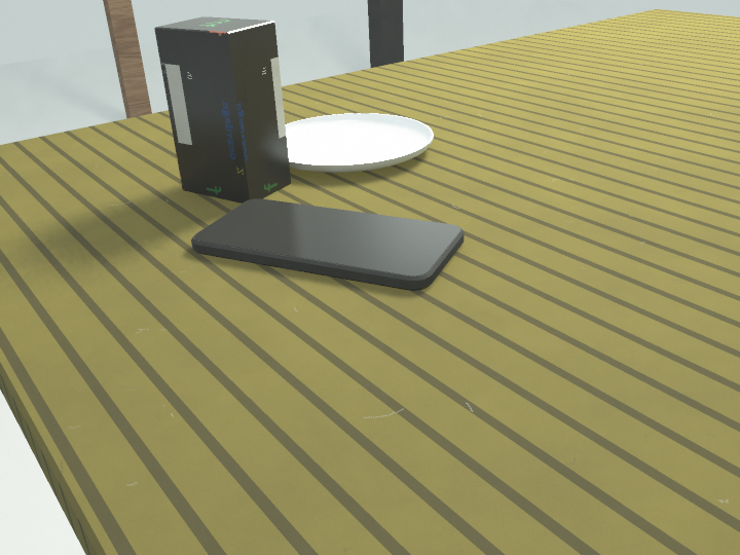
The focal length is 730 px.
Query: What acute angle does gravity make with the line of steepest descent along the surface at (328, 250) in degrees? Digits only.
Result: 90
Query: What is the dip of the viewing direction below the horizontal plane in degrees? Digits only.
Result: 28
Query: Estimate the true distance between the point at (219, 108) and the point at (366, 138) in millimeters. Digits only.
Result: 161
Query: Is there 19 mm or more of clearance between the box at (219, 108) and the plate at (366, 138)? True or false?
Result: False.
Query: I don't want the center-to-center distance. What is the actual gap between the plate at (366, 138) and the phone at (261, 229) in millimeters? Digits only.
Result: 56
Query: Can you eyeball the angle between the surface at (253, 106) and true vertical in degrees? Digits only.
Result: 0
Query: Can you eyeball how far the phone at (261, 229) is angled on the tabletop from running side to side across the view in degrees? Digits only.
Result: 24
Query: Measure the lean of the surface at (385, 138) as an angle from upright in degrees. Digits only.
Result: 90
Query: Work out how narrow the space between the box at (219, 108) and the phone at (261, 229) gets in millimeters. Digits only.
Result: 8
